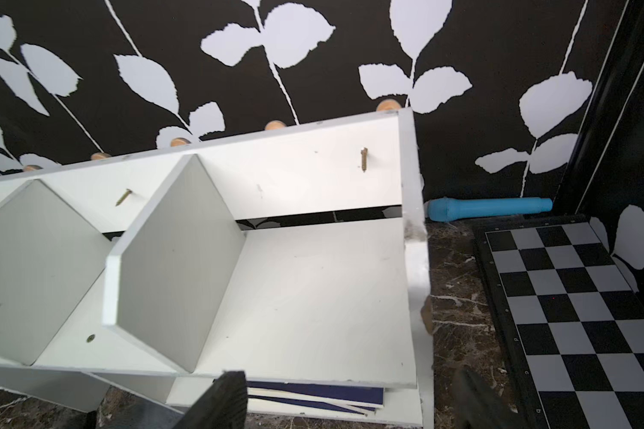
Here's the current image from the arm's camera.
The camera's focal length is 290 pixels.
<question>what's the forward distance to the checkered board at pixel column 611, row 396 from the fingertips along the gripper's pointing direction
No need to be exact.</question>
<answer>~15cm</answer>
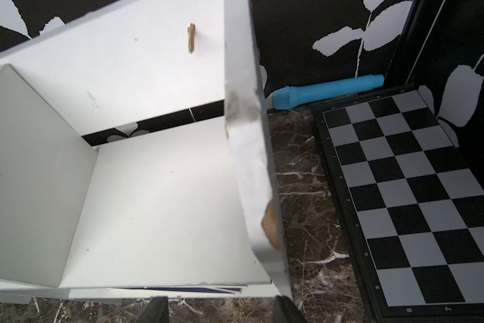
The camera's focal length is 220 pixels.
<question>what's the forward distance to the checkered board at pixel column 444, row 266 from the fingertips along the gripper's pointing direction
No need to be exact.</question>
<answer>~15cm</answer>
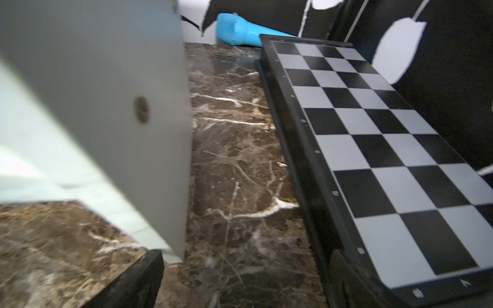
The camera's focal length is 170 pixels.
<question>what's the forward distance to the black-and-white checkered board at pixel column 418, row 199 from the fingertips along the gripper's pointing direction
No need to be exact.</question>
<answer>~5cm</answer>
